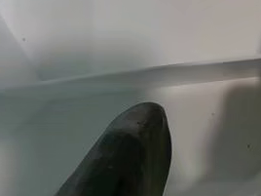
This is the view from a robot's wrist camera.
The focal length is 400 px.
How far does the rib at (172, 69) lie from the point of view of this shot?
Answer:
Approximately 0.136 meters
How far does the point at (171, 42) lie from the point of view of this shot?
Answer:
Approximately 0.140 meters
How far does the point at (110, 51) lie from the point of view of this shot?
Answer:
Approximately 0.151 meters
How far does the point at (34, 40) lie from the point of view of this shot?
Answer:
Approximately 0.167 meters
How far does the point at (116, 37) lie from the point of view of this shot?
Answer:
Approximately 0.151 meters
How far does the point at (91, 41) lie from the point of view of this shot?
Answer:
Approximately 0.156 meters
